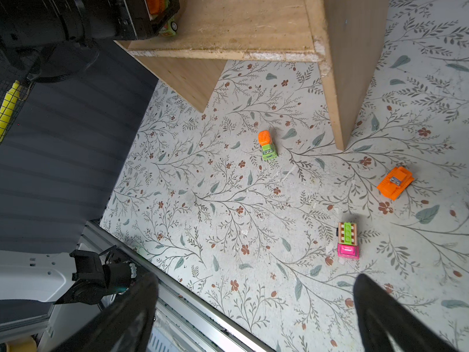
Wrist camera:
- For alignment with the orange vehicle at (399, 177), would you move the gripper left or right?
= right
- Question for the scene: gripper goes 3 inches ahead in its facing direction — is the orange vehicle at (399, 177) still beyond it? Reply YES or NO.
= YES
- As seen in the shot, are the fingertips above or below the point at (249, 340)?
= above
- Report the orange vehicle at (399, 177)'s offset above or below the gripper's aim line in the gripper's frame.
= down by 1.7 inches
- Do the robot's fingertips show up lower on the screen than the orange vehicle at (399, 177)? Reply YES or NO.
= YES
